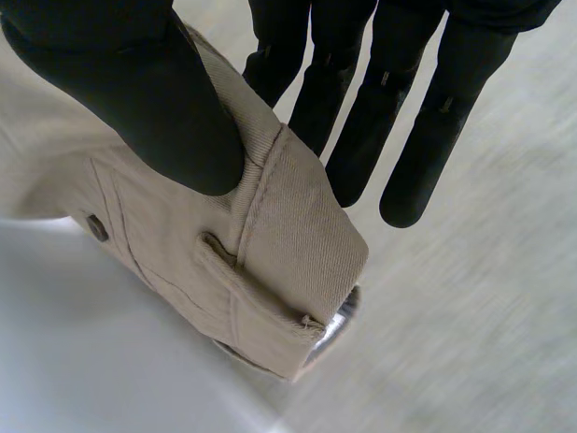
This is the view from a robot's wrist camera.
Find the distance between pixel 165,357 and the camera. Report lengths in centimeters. 54.0 cm
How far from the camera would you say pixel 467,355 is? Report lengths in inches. 20.0 in
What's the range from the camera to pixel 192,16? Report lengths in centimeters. 70.0 cm
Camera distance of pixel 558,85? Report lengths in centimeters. 51.0 cm
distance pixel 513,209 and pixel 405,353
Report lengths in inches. 10.1 in
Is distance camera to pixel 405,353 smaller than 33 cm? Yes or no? no
